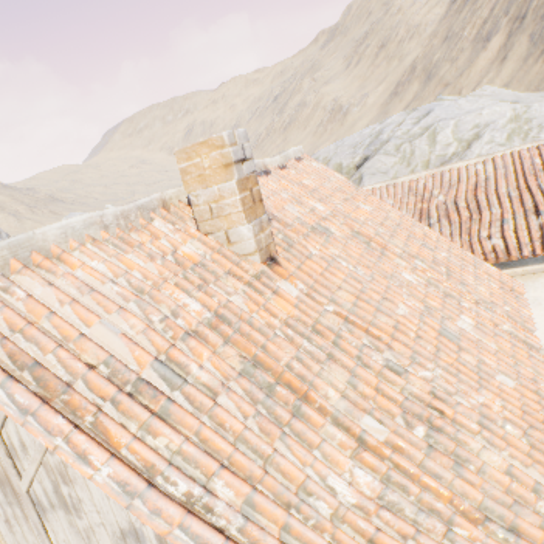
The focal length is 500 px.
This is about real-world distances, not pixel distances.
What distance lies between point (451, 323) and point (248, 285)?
2697 mm

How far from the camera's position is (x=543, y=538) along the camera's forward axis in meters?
3.31

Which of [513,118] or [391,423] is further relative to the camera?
[513,118]

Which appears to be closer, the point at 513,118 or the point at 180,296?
the point at 180,296

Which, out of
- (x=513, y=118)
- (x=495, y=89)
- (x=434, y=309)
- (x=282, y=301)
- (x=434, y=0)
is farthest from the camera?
(x=434, y=0)

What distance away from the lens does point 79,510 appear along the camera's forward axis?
11.7 feet

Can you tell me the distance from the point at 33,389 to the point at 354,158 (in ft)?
79.8

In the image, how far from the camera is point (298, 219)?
20.4ft

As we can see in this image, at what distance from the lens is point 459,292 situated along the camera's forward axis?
22.5 feet

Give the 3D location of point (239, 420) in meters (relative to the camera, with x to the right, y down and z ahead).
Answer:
(-0.19, 0.86, 2.76)

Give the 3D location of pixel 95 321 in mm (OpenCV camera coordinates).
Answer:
(-1074, 301, 2863)

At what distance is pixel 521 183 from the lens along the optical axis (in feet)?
39.5

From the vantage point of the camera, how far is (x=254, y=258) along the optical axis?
15.3 ft

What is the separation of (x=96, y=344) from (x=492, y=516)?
109 inches

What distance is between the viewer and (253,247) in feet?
15.2

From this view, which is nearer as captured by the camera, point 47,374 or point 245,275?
point 47,374

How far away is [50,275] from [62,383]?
983 millimetres

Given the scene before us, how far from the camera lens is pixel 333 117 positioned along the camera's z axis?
82729mm

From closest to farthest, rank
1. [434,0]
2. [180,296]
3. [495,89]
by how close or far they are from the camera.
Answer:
[180,296] → [495,89] → [434,0]

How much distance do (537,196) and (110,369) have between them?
10892 mm

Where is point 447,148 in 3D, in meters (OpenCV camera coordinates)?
(7.08, -4.98, 23.23)

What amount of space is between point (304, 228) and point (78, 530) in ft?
13.2

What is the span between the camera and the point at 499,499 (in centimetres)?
351
